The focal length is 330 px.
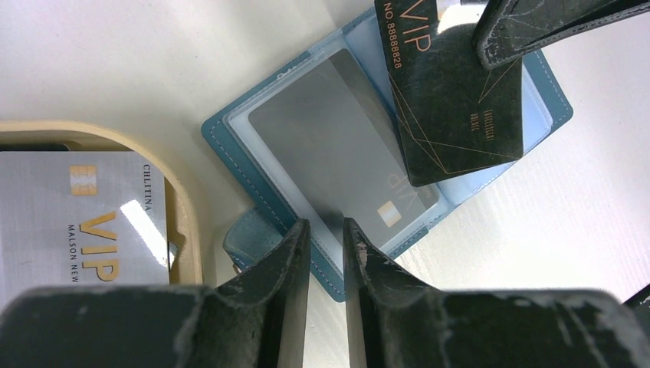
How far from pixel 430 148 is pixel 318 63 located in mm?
63

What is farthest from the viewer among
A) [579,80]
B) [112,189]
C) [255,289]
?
[579,80]

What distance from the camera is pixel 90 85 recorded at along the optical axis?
0.435 ft

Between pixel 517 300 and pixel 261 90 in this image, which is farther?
pixel 261 90

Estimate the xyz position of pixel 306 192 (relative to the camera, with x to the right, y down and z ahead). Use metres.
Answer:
(-0.011, 0.003, 0.147)

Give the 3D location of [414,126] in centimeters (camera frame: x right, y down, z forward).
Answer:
(3.7, -2.6, 14.7)

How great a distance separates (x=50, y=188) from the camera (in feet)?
0.390

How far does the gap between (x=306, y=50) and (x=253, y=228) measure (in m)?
0.082

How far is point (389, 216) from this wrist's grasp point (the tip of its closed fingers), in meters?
0.031

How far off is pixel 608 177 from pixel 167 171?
23.1 cm

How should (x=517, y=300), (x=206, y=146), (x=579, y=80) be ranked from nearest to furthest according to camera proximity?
1. (x=517, y=300)
2. (x=206, y=146)
3. (x=579, y=80)

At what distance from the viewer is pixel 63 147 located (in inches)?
4.75

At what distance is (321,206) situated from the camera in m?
0.148

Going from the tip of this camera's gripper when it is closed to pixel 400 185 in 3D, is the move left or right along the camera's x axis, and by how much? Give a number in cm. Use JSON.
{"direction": "right", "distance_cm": 3.5}

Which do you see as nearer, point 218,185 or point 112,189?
point 112,189

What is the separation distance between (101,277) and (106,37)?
9.6 cm

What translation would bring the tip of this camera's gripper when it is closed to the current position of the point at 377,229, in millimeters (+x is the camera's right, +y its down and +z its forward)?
(24, 2, 6)

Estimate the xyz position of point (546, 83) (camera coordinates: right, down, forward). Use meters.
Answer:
(0.108, -0.051, 0.164)

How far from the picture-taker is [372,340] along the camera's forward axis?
0.175 ft

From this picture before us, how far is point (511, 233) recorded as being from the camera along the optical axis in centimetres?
18.0

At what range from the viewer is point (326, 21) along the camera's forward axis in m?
0.150

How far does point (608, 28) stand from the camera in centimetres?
18.3

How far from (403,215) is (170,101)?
115 millimetres

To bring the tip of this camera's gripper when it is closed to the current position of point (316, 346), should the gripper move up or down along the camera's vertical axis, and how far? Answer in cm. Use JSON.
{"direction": "down", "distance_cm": 6.1}

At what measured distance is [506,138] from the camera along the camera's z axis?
151mm

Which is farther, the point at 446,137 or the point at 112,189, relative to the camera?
the point at 446,137
